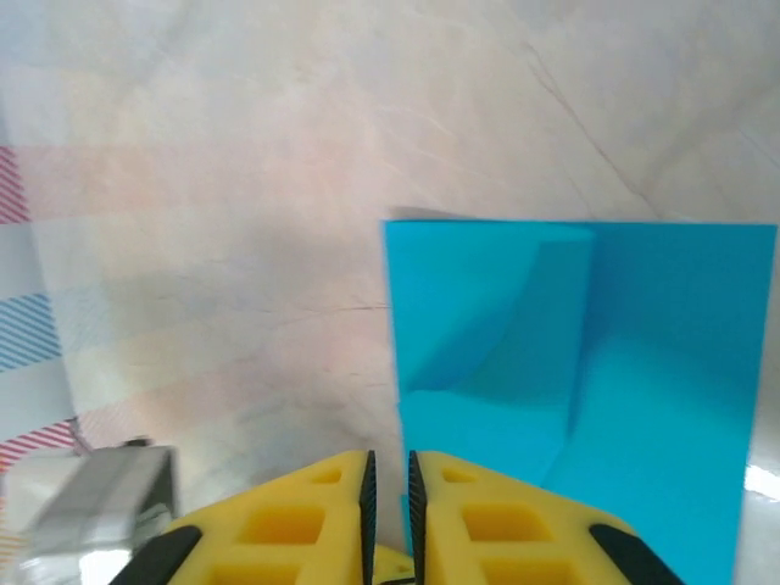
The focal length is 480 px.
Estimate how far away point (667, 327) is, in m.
0.100
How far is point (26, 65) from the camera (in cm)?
39.8
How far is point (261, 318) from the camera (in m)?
0.219
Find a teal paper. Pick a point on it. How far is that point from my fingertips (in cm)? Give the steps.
Where the fingertips would meet: at (391, 474), depth ≈ 9.3 cm
Teal paper: at (578, 358), depth ≈ 11.6 cm
Ahead = object depth − fingertip depth = 11.6 − 9.3 = 2.3 cm
Right of the fingertips ≈ 4.6 cm
Down from the fingertips ≈ -1.9 cm
Straight-line distance = √(ahead² + right² + down²) = √(2.3² + 4.6² + (-1.9)²) = 5.5 cm
